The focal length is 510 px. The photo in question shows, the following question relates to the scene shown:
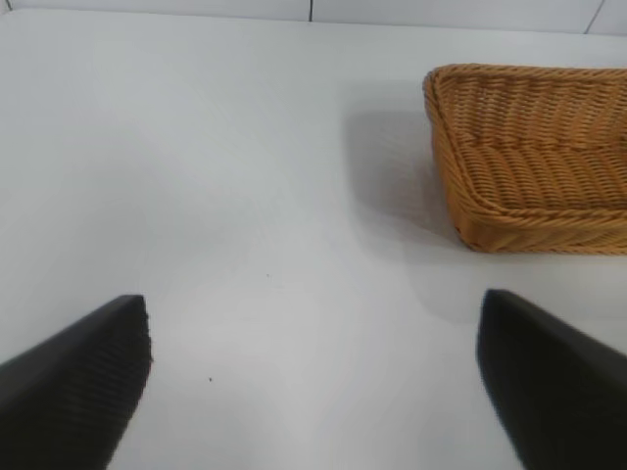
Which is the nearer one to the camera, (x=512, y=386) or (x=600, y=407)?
(x=600, y=407)

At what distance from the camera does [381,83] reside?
603 mm

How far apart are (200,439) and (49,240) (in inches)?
8.58

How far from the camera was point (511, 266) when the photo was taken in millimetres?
451

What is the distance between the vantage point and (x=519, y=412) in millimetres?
105

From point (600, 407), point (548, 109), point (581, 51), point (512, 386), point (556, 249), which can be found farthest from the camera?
point (581, 51)

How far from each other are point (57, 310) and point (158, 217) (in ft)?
0.365

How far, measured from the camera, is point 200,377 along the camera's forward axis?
370mm

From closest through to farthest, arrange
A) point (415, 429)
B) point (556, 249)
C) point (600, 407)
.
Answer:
point (600, 407), point (415, 429), point (556, 249)

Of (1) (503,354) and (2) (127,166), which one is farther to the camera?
(2) (127,166)

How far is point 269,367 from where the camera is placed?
0.378m

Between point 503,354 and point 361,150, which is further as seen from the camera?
point 361,150

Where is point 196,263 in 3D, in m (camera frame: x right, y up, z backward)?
(-0.104, -0.035, -0.429)

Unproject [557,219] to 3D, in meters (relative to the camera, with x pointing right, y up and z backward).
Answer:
(0.179, 0.002, -0.382)

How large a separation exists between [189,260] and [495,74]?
1.086 feet

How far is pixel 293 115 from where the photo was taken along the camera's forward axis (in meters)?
0.557

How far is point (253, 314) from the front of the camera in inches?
15.90

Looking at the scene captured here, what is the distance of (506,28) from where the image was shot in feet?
2.300

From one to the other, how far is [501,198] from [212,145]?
0.951 feet

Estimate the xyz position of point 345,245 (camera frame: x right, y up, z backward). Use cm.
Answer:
(2.3, -2.1, -45.3)

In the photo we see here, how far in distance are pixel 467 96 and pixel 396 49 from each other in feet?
0.612

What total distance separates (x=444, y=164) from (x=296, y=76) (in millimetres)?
247

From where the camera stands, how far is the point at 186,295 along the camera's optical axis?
1.345 ft
